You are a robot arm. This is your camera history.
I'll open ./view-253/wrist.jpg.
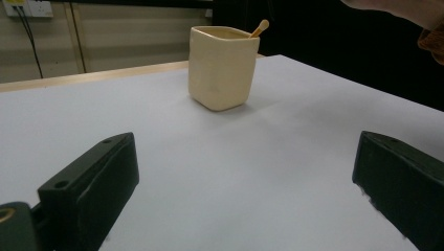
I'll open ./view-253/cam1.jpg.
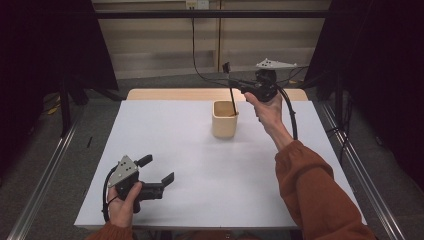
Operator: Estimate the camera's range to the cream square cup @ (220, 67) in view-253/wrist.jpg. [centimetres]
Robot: 30.7 cm
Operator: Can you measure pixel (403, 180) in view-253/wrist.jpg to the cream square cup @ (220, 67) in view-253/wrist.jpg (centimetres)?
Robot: 26.3 cm
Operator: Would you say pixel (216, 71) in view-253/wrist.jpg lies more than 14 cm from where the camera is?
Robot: yes
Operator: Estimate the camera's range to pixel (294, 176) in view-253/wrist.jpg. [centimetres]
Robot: 25.4 cm
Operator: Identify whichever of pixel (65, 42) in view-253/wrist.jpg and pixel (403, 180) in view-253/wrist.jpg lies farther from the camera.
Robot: pixel (65, 42) in view-253/wrist.jpg
